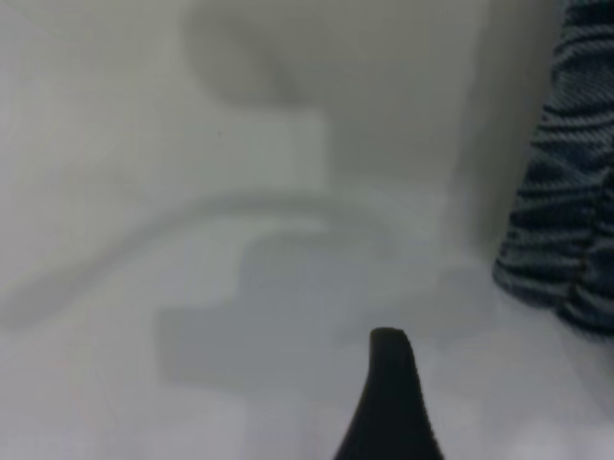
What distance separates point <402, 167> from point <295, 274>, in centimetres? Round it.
~4 cm
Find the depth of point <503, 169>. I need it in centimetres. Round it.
About 15 cm from the camera.
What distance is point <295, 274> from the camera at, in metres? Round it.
The camera is 0.16 m from point <295, 274>.
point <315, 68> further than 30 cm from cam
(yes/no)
No
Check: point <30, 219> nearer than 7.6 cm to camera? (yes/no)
No
